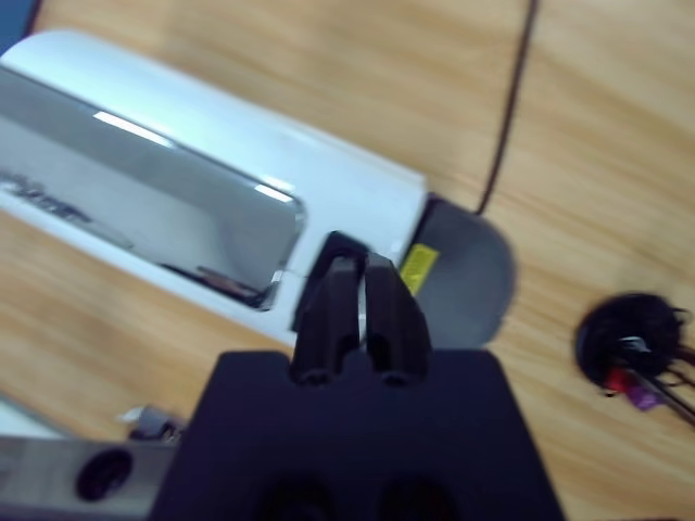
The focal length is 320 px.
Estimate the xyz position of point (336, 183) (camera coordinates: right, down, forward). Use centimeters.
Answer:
(-0.8, -3.7, 13.0)

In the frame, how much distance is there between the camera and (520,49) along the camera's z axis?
29.2 cm

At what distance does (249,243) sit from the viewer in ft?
0.43

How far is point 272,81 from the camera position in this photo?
322mm

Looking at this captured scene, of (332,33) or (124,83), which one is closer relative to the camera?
(124,83)

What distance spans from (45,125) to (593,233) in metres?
0.42

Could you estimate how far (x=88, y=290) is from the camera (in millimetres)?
402

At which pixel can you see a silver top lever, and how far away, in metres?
(141, 207), 0.132 metres

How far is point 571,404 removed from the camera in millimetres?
373

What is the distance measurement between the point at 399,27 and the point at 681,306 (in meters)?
0.41

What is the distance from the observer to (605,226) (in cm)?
32.3

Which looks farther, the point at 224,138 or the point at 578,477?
the point at 578,477

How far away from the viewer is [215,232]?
0.431 feet

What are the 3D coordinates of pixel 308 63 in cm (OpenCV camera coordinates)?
(-4.7, -20.8, 31.4)

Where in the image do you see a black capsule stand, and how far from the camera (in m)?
[629, 338], 0.333 m

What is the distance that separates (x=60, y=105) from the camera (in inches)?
4.88

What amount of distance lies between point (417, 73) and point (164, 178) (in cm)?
27.2

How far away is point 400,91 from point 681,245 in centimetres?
32.5

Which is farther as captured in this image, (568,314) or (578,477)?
(578,477)
